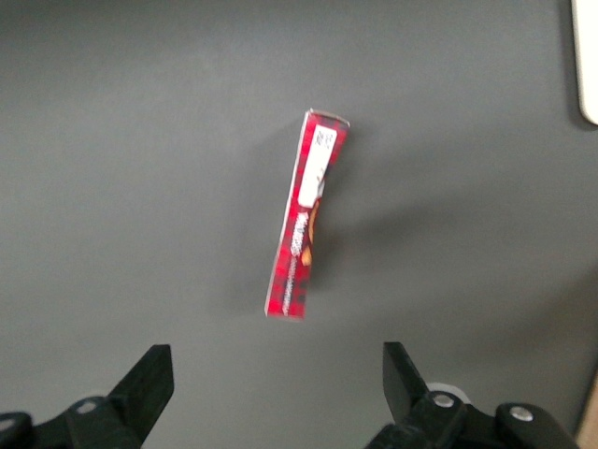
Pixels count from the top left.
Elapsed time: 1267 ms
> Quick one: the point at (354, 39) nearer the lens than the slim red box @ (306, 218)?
no
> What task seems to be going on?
The gripper seems to be approaching a slim red box, perhaps to pick it up.
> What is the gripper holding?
Nothing
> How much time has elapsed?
The elapsed time is 1267 ms.
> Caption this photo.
A slim red plaid box lies on a plain grey surface in front of an open black gripper.
